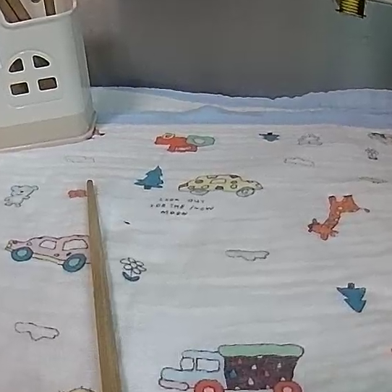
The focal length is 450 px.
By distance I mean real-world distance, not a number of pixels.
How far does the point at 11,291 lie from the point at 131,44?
30.2 centimetres

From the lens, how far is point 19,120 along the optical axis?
1.103 ft

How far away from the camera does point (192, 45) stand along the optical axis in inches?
16.81

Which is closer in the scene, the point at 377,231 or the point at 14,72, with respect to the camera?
the point at 377,231

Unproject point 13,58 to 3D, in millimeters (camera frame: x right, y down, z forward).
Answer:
(-131, -110, 308)

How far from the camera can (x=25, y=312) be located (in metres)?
0.192

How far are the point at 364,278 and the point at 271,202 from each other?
78 millimetres

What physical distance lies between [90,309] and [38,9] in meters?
0.266

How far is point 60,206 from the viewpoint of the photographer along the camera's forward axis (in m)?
0.269

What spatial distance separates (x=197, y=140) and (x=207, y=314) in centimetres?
18.3

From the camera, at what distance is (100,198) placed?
275 mm

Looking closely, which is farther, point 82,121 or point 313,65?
point 313,65

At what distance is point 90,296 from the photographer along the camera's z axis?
0.201m

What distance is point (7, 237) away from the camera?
0.794ft

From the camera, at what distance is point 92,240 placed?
9.23 inches

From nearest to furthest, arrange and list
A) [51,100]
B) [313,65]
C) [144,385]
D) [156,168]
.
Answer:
1. [144,385]
2. [156,168]
3. [51,100]
4. [313,65]

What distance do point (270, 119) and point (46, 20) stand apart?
20.1 centimetres

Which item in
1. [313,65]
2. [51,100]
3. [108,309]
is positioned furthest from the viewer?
[313,65]

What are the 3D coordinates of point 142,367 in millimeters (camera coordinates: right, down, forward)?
(-21, 68, 167)

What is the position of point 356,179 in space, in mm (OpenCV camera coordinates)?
(112, -16, 300)

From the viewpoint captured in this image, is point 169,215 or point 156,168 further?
point 156,168

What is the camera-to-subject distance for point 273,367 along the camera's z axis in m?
0.168

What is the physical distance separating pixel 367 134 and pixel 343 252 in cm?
18.1
